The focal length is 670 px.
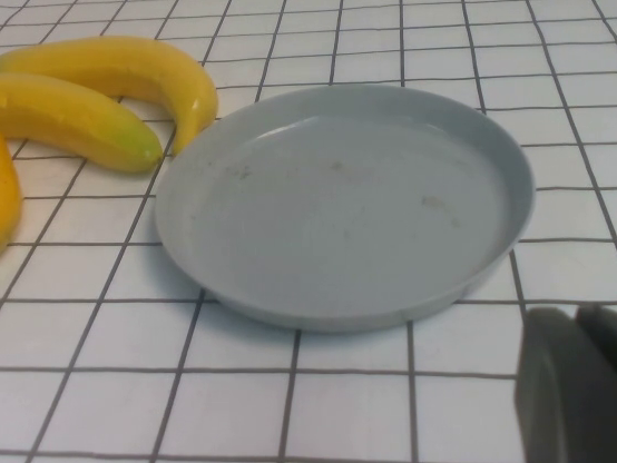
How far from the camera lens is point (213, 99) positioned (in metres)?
0.419

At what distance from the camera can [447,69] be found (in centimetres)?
45.5

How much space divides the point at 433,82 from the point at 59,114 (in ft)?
0.760

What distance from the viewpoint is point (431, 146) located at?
38.4 centimetres

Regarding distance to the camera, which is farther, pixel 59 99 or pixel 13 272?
pixel 59 99

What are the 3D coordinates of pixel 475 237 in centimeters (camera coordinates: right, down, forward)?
(8.0, 0.3, 32.4)

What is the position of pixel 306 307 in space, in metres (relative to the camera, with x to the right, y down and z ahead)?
(-0.001, 0.034, 0.303)

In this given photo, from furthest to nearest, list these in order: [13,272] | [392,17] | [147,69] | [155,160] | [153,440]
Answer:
[392,17] > [147,69] > [155,160] > [13,272] > [153,440]

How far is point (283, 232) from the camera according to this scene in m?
0.344

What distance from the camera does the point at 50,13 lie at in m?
0.596

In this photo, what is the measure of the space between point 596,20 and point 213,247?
0.332 m

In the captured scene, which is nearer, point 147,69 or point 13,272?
point 13,272

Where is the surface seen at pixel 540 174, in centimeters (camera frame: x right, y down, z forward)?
(12.4, -3.1, 36.1)

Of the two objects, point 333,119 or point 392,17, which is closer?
point 333,119

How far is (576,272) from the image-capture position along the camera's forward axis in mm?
306

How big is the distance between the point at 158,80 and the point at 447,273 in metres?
0.225

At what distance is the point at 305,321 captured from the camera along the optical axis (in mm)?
283

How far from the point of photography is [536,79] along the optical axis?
43.4 cm

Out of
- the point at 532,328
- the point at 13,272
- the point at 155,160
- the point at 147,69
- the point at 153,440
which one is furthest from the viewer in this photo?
the point at 147,69

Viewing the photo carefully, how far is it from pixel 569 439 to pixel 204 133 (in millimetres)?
337

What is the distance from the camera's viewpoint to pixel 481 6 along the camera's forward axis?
0.521m

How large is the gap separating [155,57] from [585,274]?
0.286 metres

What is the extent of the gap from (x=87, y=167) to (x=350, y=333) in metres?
0.204
